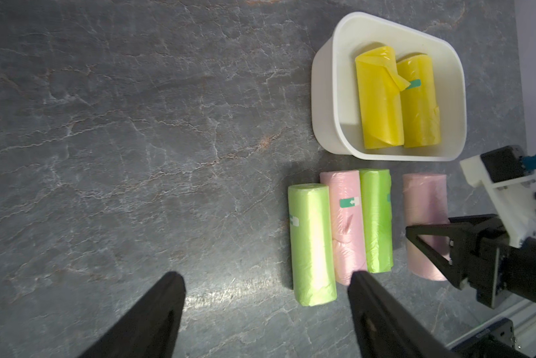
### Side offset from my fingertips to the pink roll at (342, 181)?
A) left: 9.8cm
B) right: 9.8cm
B

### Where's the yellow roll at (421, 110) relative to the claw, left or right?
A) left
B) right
B

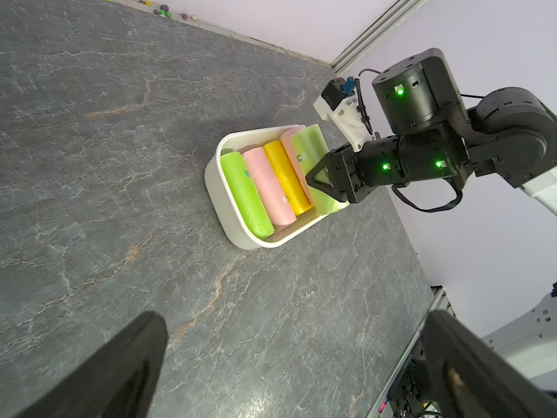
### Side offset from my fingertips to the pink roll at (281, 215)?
Left: 1.0cm

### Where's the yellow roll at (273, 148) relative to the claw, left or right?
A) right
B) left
B

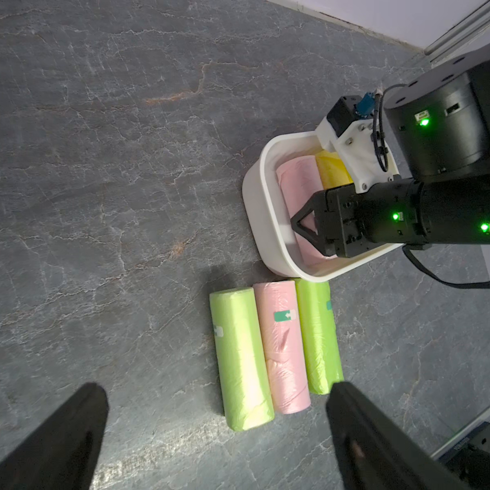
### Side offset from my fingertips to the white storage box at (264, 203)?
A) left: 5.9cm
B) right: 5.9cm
B

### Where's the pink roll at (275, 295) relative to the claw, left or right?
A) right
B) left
A

